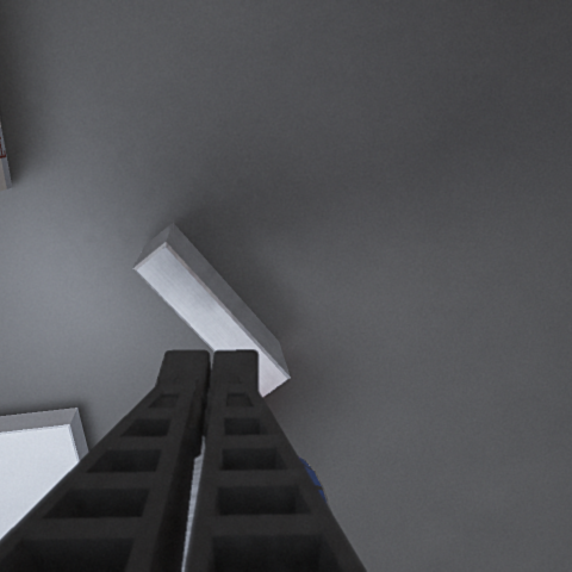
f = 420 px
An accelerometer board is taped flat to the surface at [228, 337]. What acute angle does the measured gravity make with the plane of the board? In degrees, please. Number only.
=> 90
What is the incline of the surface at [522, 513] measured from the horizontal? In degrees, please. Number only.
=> 0
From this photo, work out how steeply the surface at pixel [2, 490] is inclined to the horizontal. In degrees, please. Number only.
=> 0
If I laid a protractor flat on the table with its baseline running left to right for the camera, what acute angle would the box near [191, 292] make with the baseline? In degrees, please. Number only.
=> 53
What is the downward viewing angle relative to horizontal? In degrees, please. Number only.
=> 67
